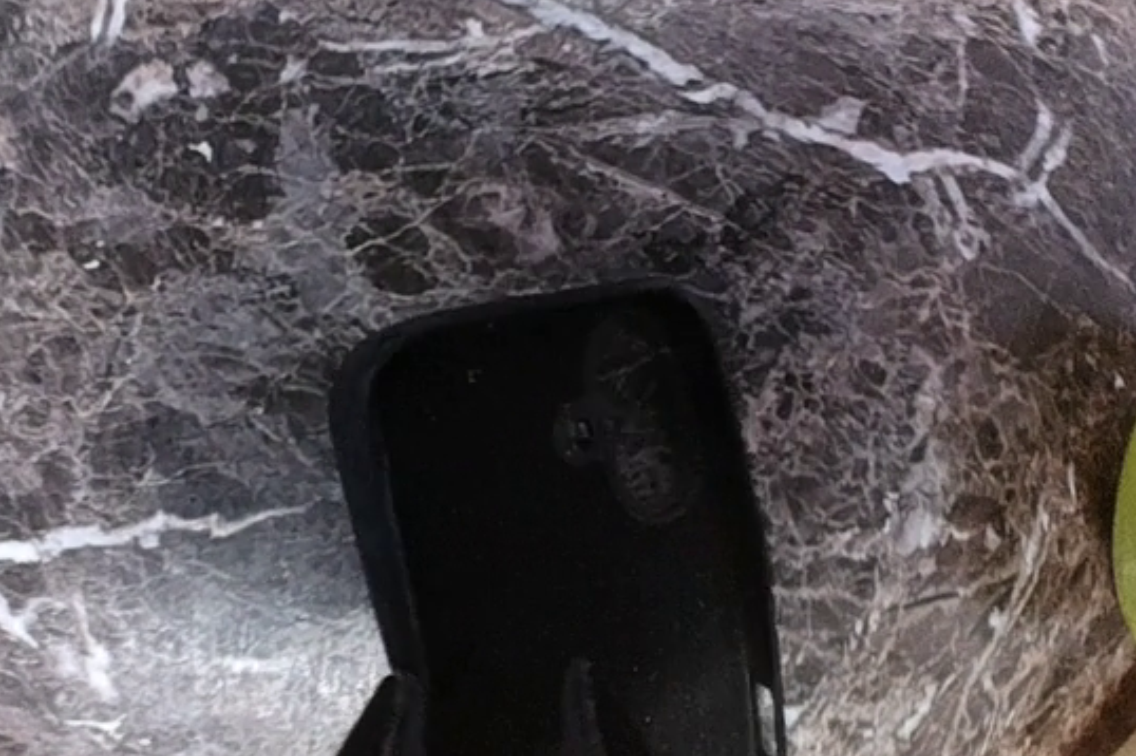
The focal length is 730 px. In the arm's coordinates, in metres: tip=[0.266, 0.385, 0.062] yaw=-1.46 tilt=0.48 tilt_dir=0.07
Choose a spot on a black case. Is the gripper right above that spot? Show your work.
Black case: at (575, 550)
Where the gripper would land: (489, 605)
Offset right in the image ≈ 0.017 m
Offset up in the image ≈ 0.011 m
Image right, in the arm's axes = (cos(yaw), sin(yaw)) = (cos(-1.46), sin(-1.46)) = (0.111, -0.994)
Image up, in the arm's axes = (-sin(yaw), cos(yaw)) = (0.994, 0.111)
Move = offset right × image right + offset up × image up = 0.017 × (0.111, -0.994) + 0.011 × (0.994, 0.111) = (0.013, -0.016) m
New position = tip + move = (0.266, 0.385) + (0.013, -0.016) = (0.279, 0.369) m
Distance to move = √(0.013² + (-0.016)²) = 0.021 m
Lined up (within 0.02 m)? 0.021 ≥ 0.02, so no
